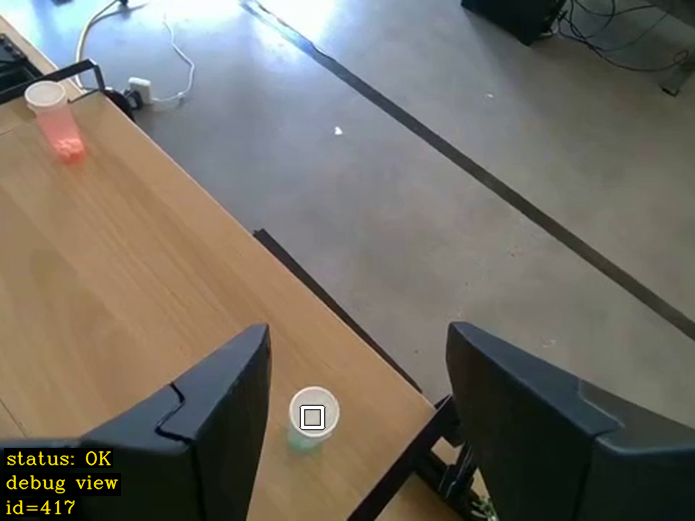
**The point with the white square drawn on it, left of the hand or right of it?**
Left

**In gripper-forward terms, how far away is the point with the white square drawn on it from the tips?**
105 mm

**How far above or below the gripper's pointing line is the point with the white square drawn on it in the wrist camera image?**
107 mm down

